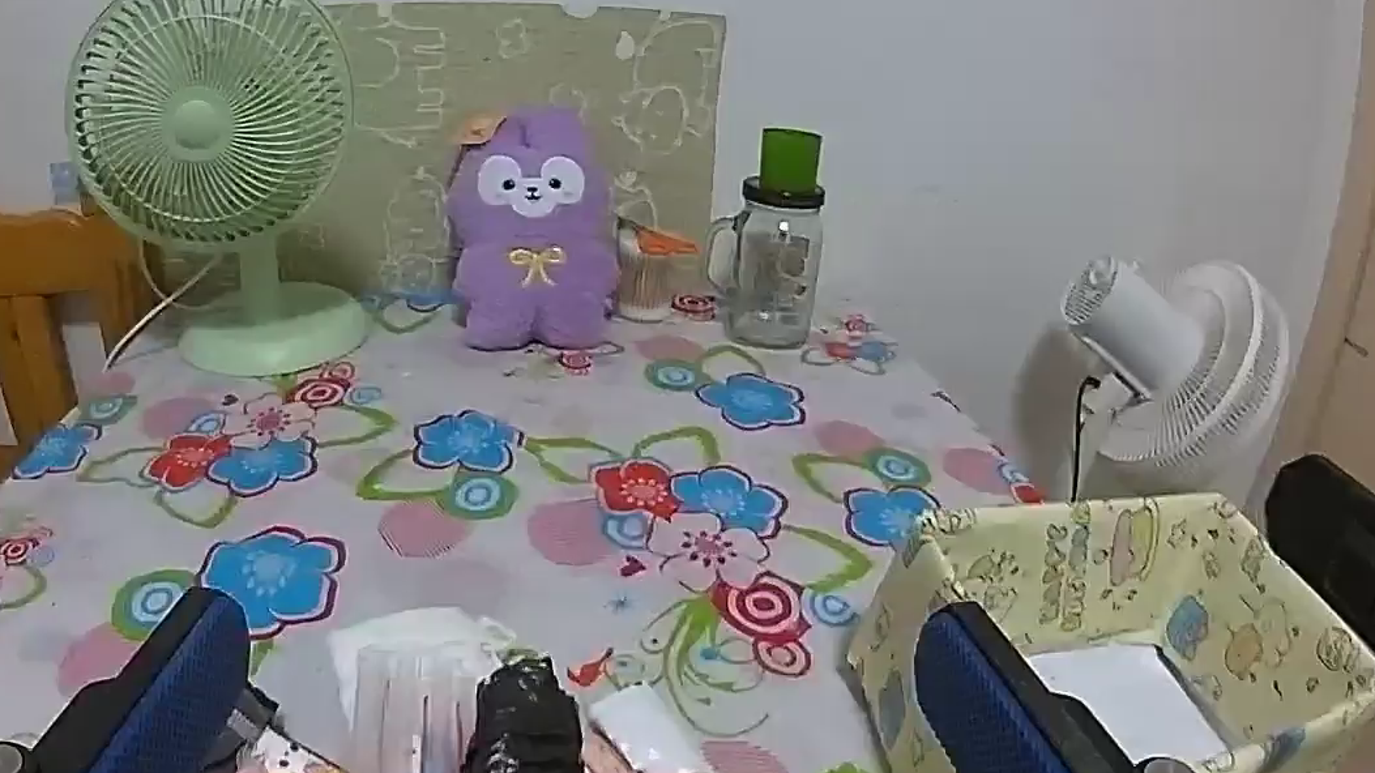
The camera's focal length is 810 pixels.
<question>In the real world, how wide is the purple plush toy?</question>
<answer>Probably around 137 mm.</answer>
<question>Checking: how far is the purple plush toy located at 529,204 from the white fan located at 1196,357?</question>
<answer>Straight line: 720 mm.</answer>
